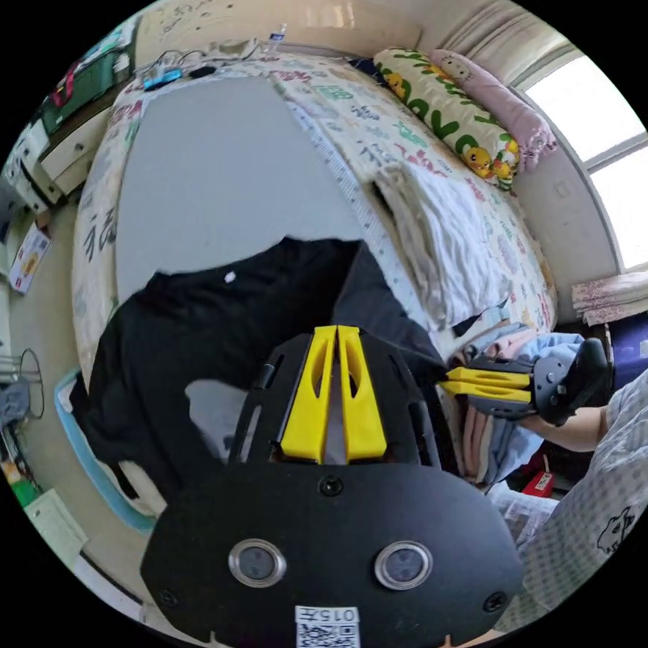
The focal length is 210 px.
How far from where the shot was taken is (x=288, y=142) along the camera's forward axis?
340mm

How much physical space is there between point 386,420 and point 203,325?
0.255 metres

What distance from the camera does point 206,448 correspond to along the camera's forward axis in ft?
0.710

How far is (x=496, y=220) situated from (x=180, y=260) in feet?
3.206

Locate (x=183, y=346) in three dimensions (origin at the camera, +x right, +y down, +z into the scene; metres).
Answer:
(-0.183, 0.029, 0.234)

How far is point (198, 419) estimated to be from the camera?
22.2 centimetres

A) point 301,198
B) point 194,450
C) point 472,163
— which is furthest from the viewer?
point 472,163

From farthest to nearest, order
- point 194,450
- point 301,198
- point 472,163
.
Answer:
point 472,163, point 301,198, point 194,450

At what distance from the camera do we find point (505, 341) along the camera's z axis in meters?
0.300

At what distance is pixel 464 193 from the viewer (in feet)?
1.233

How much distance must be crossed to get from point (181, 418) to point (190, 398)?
0.105 ft

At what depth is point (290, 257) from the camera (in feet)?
0.948

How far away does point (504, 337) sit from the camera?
310mm

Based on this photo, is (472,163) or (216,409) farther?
(472,163)

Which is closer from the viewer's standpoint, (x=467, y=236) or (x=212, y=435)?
(x=212, y=435)

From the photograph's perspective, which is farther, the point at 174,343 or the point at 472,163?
the point at 472,163

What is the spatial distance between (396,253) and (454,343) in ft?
0.709

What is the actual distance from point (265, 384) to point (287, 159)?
1.412ft

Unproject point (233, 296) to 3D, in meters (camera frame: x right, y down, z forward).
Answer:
(-0.121, -0.037, 0.260)

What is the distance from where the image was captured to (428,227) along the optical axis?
32.8cm

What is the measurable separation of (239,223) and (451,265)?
0.381 m

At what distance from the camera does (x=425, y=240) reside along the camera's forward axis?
13.34 inches

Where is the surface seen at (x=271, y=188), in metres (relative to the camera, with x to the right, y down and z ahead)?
(-0.093, -0.233, 0.308)
